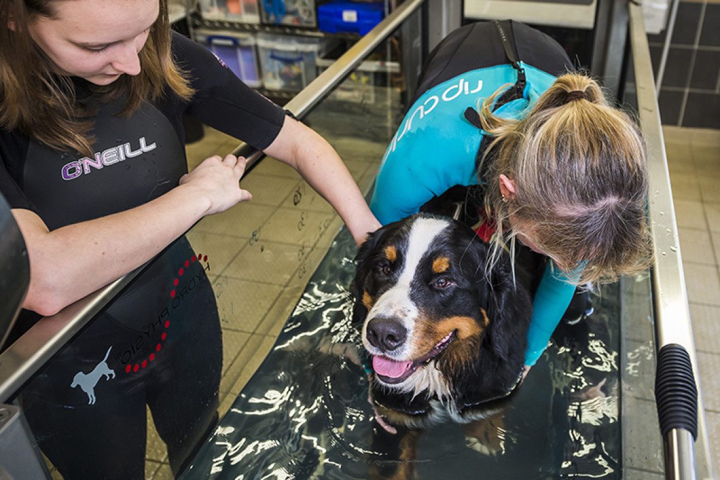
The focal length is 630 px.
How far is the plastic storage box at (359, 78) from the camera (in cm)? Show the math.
Edge pixels: (319, 70), (399, 63)
Physical span ≈ 32.1 cm
Span in pixels = √((399 − 319)² + (70 − 63)²) = 80 px
Depth = focal length × physical span / span in pixels = 630 × 32.1 / 80 = 252.8 cm
